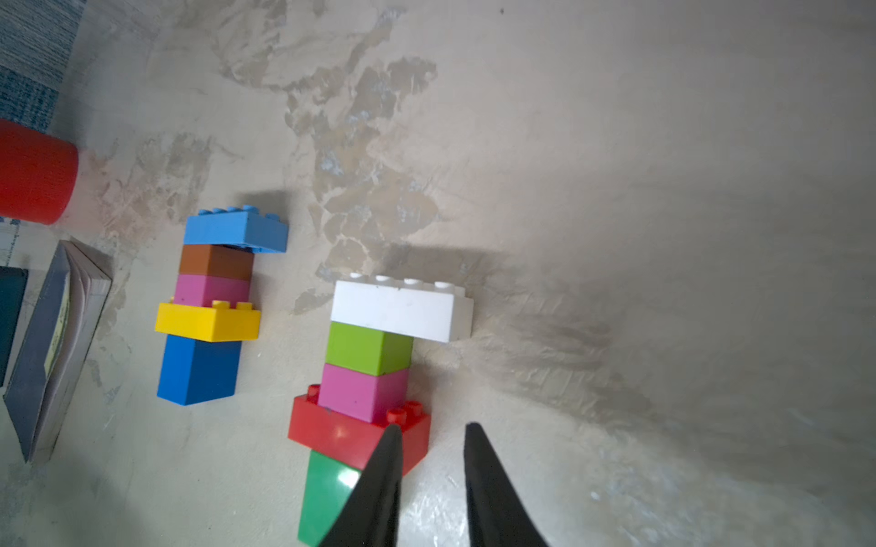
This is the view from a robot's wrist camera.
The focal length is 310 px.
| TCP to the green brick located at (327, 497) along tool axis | 2.2 cm |
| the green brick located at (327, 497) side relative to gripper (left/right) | left |
